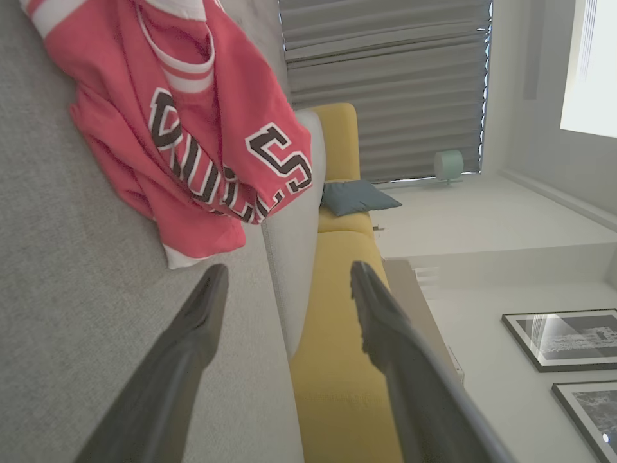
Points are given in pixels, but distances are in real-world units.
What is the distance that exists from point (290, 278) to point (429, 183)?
3275mm

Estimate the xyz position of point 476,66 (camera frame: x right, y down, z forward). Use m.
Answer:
(1.750, -1.721, 3.410)

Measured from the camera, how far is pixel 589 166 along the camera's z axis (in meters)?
2.519

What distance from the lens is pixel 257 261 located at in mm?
416

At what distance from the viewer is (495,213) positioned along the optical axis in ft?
8.627

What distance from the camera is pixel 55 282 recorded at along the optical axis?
13.3cm

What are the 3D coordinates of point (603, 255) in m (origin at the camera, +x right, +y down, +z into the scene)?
(1.848, 0.151, 2.014)

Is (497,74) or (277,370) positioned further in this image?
(497,74)

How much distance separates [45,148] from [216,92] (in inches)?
3.61

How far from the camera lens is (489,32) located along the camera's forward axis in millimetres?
3272

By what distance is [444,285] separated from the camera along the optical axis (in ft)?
7.031

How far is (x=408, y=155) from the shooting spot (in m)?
3.771

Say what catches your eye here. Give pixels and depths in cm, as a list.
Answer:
- blue pillow [358, 195]: 207.6 cm

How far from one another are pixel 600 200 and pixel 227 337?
122.88 inches

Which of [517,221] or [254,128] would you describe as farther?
[517,221]

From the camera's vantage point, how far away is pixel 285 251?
754 mm

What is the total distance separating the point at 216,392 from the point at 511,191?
3.478 m

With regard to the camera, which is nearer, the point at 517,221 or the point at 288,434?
the point at 288,434
